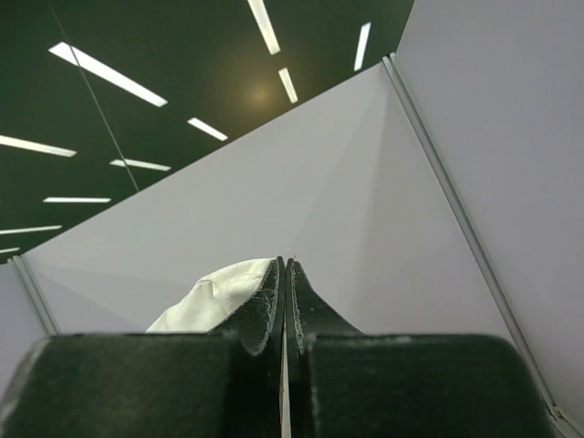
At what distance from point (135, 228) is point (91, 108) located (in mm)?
1858

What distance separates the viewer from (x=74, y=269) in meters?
1.04

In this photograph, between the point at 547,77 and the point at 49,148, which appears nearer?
the point at 547,77

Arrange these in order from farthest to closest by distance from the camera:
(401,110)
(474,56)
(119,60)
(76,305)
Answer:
(119,60) → (76,305) → (401,110) → (474,56)

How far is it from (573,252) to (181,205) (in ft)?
2.85

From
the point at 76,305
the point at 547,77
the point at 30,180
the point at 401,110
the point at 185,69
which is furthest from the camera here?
the point at 30,180

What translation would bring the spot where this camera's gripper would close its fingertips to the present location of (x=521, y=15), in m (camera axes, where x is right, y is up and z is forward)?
(0.293, 0.279, 0.296)

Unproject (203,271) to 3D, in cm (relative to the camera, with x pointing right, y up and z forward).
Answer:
(-24.4, -14.4, 99.6)

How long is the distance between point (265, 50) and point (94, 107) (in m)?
1.25

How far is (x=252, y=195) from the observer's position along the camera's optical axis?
963mm

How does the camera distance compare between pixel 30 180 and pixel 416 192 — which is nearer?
pixel 416 192

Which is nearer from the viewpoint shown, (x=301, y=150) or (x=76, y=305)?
(x=301, y=150)

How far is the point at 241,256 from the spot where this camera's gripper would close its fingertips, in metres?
0.84

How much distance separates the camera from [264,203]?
96.1cm

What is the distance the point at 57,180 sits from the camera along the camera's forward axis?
8.943ft

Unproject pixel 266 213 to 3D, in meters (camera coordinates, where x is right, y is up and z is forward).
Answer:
(-0.063, 0.016, 0.962)

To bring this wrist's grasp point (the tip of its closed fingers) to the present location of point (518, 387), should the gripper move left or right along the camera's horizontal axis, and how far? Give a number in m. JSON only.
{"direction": "right", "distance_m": 0.022}

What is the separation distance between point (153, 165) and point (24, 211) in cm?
107.1

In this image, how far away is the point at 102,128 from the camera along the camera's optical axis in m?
2.56

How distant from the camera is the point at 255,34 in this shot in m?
2.42

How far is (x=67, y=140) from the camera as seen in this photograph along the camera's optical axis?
2.52 metres

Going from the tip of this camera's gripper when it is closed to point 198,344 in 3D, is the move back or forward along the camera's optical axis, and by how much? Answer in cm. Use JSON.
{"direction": "back", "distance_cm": 11.5}

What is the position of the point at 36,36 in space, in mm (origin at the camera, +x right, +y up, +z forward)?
(-1470, 1056, 2040)

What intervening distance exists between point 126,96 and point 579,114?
2.57m

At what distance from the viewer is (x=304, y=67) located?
277.4cm

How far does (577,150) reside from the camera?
453mm

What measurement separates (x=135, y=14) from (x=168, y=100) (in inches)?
23.22
